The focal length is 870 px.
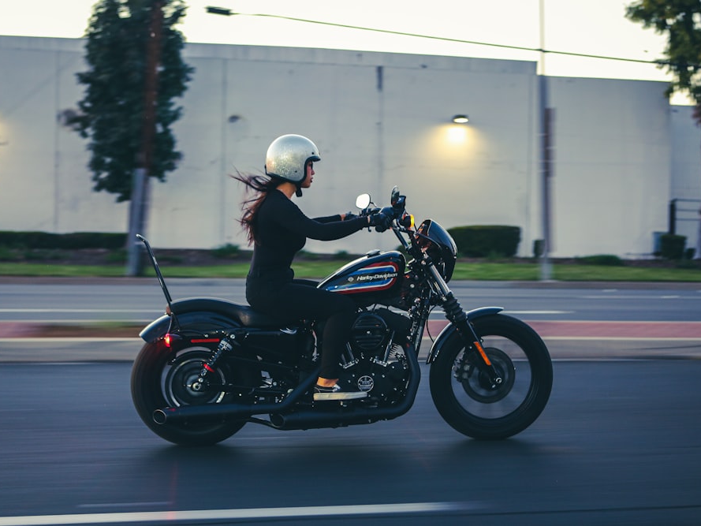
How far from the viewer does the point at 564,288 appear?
64.1ft

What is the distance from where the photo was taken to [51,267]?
70.3ft

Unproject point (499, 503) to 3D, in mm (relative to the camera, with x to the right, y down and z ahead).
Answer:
(699, 1128, 4078)

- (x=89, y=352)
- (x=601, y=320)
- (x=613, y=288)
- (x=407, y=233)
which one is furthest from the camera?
(x=613, y=288)

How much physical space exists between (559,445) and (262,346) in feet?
6.10

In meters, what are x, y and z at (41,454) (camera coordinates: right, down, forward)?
(-1.74, 1.08, 4.87)

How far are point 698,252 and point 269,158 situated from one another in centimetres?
2750

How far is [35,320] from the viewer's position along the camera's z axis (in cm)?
1088

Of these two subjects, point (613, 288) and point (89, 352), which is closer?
point (89, 352)

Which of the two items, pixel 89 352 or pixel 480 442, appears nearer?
pixel 480 442

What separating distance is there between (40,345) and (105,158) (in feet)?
58.5

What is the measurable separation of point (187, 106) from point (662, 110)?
16.9m

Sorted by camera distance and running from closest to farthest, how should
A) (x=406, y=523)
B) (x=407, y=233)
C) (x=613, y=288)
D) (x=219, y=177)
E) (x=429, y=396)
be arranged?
1. (x=406, y=523)
2. (x=407, y=233)
3. (x=429, y=396)
4. (x=613, y=288)
5. (x=219, y=177)

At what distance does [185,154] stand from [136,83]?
11.2ft

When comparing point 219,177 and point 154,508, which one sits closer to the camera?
point 154,508

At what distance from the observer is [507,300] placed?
1524cm

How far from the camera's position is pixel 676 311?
13.7 meters

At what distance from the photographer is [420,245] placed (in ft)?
16.4

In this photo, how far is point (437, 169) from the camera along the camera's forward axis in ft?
98.0

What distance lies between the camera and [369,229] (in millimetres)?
4962

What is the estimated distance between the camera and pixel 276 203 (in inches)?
190

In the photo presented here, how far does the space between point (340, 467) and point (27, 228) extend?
81.2 feet

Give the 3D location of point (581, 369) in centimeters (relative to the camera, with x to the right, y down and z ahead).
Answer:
(207, 95, 778)
